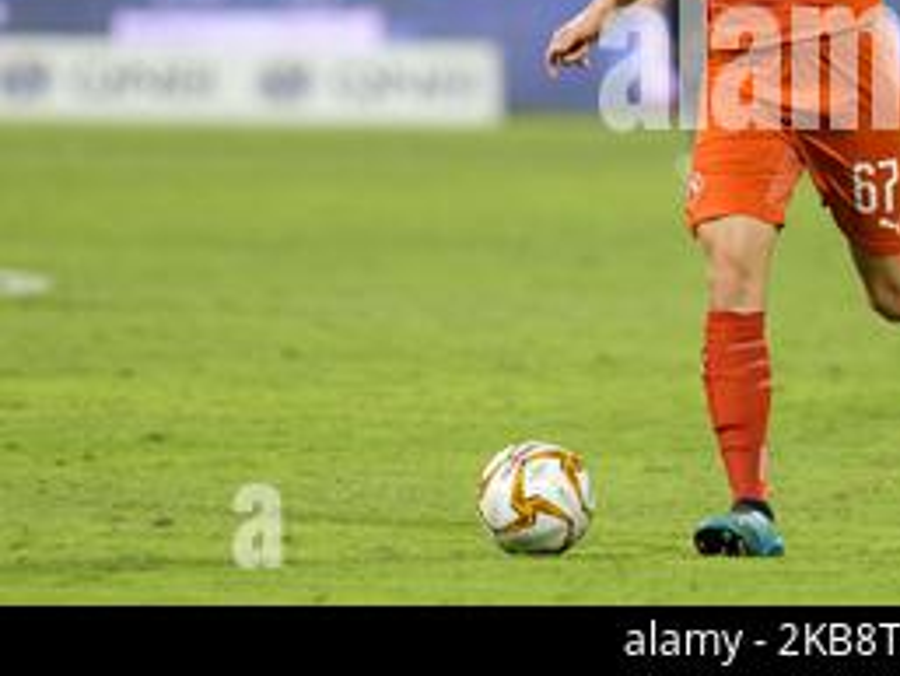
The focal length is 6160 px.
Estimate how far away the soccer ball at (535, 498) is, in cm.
1371.9
